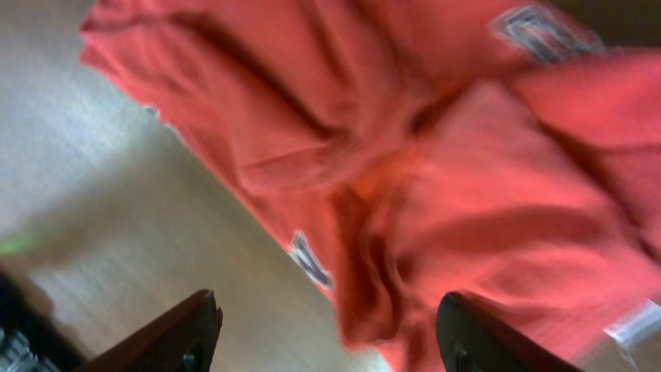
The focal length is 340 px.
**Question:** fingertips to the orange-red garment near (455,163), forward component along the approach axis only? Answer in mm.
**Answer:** 96 mm

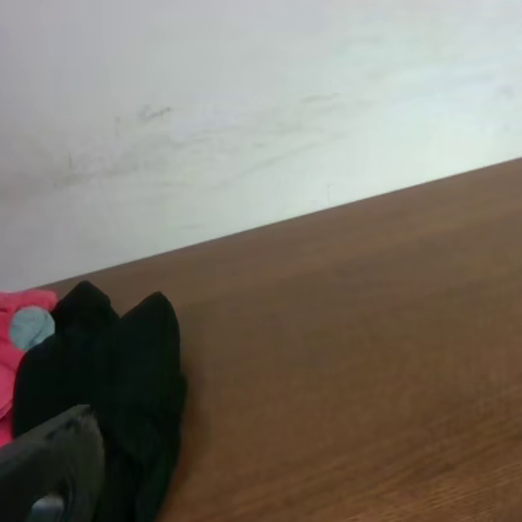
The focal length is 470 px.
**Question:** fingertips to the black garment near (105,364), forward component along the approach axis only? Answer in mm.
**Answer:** 209 mm

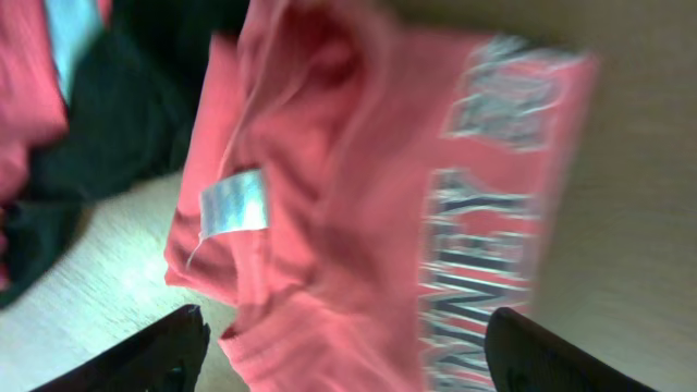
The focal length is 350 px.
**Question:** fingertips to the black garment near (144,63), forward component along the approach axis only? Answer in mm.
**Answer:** 160 mm

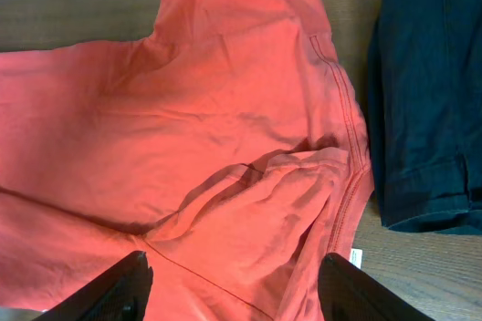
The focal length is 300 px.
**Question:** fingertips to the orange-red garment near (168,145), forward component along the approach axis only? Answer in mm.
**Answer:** 250 mm

